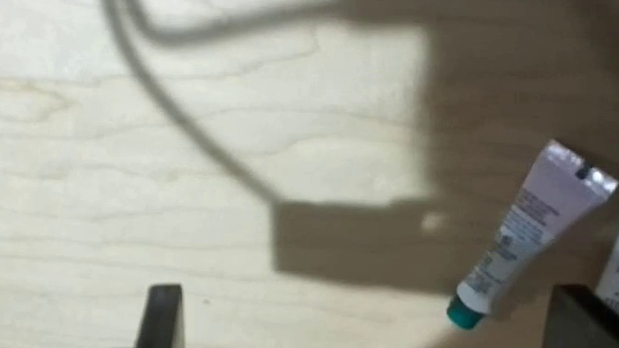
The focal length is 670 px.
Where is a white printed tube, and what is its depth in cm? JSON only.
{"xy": [566, 189], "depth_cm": 21.0}
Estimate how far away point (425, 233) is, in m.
0.236
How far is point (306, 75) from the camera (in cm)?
21.6
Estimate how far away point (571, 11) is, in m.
0.195
